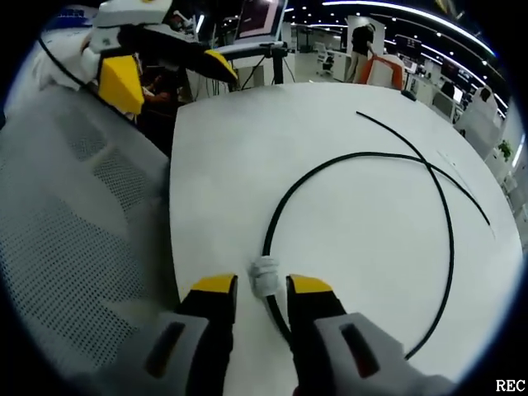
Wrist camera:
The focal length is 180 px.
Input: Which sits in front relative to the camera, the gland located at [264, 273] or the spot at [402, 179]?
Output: the gland located at [264, 273]
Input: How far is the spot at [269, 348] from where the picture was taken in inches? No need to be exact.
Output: 4 inches
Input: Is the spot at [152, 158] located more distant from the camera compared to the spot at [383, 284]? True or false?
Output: true
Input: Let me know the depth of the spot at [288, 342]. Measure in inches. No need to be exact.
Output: 4 inches
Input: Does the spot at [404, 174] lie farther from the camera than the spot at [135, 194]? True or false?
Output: true
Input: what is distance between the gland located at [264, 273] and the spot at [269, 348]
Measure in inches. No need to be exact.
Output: 3 inches
